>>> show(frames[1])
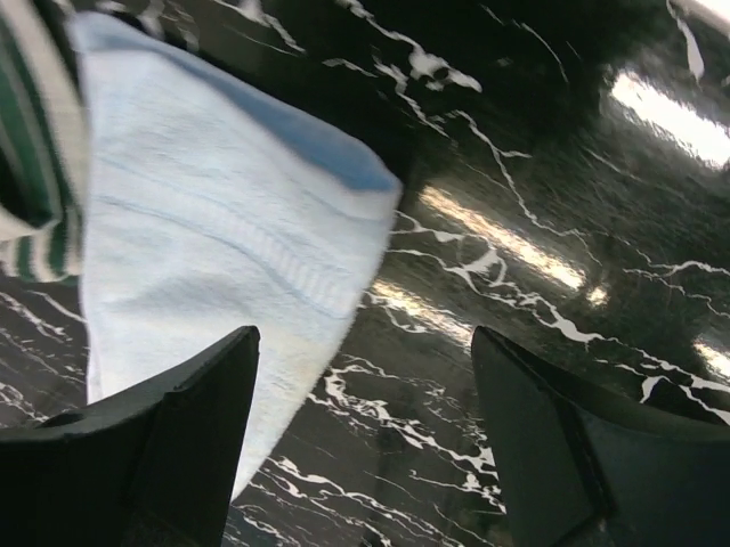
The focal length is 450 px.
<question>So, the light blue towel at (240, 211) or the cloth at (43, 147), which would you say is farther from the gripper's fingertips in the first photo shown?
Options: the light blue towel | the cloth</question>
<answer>the cloth</answer>
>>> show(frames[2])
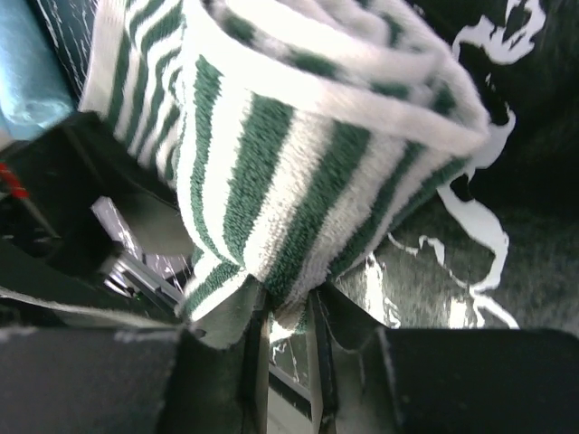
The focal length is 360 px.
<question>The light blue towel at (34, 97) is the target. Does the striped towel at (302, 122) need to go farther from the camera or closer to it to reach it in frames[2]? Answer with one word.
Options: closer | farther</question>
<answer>farther</answer>
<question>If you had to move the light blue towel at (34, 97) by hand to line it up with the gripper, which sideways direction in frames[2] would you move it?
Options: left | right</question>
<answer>right</answer>
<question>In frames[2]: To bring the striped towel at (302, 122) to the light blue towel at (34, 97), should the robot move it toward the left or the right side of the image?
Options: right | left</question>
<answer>left</answer>
